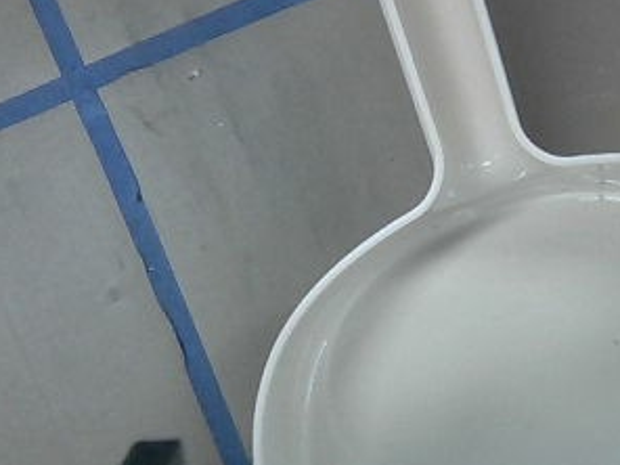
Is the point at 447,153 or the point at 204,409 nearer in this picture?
the point at 447,153

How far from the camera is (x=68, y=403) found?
39.2cm

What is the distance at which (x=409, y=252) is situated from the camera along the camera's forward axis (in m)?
0.37

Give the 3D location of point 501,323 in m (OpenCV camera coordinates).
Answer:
(0.074, 0.035, 0.369)

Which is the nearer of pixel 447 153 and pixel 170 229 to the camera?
pixel 447 153

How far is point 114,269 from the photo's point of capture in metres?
0.39

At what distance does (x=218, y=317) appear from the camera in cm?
38.7

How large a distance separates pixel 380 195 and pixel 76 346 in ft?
0.44

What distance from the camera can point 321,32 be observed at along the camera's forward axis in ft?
1.26

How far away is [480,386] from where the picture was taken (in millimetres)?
370

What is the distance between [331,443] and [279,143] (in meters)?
0.12

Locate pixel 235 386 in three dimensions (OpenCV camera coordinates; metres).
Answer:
(-0.029, 0.061, 0.386)

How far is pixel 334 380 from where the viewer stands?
373mm

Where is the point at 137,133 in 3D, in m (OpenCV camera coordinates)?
(-0.068, -0.039, 0.392)

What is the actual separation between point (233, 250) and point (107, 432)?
87 mm

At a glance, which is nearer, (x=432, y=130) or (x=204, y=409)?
(x=432, y=130)

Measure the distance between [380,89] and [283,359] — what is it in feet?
0.37

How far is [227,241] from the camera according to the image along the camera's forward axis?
1.270 feet

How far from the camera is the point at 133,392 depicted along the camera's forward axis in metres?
0.39

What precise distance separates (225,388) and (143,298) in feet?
0.16

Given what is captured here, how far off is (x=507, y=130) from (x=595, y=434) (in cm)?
12.3
